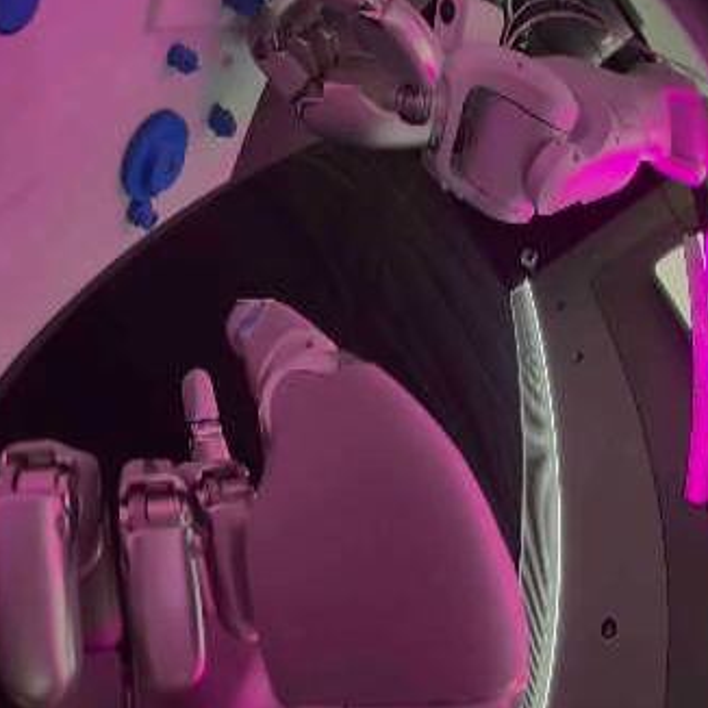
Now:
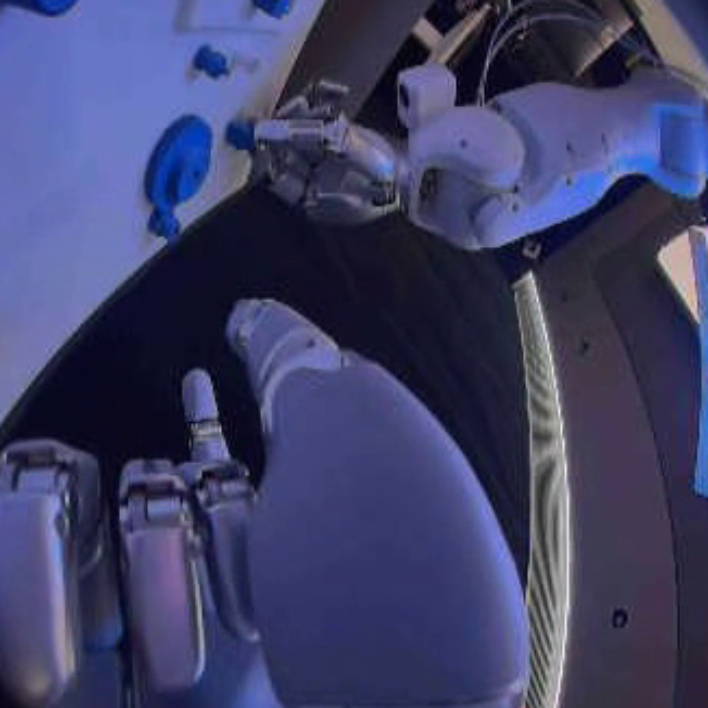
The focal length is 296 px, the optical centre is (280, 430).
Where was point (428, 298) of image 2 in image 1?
[423, 303]
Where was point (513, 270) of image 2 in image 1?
[512, 278]
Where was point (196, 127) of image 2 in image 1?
[171, 121]
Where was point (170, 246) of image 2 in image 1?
[151, 237]
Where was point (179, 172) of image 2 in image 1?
[155, 165]
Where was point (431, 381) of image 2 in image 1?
[423, 385]
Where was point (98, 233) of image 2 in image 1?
[77, 221]
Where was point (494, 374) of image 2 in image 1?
[488, 381]
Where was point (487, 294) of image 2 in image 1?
[483, 301]
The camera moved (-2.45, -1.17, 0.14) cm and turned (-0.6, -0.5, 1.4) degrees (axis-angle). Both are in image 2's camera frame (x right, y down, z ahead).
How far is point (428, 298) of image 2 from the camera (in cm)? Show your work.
Same point in image 1: (423, 303)
Lens distortion: too large to triangulate
Depth by eye ≈ 115.7 cm
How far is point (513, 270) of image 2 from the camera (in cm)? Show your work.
Same point in image 1: (512, 278)
Lens distortion: too large to triangulate
Depth by eye ≈ 195.1 cm
